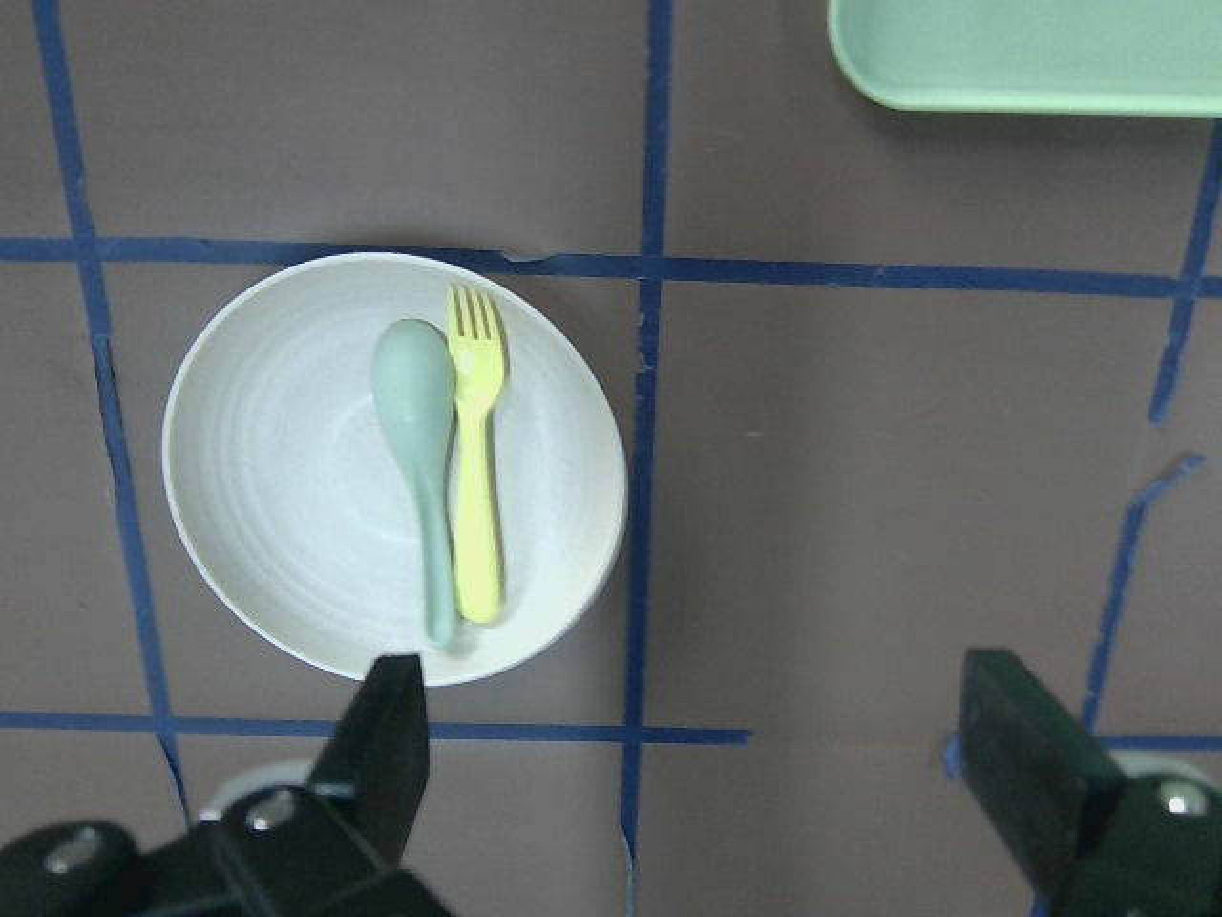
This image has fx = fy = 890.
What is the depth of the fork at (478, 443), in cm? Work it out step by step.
Actual span ≈ 15.6 cm
Opposite edges: (476, 288), (482, 623)
Span in pixels = √((482 − 476)² + (623 − 288)²) = 335 px
Depth = focal length × actual span / span in pixels = 890 × 15.6 / 335 = 41.4 cm
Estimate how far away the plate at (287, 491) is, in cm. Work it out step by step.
Actual span ≈ 20.0 cm
Opposite edges: (163, 469), (625, 469)
Span in pixels = 625 − 163 = 462 px
Depth = focal length × actual span / span in pixels = 890 × 20.0 / 462 = 38.5 cm
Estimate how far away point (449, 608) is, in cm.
42.0
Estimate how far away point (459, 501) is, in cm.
41.0
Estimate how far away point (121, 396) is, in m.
0.400
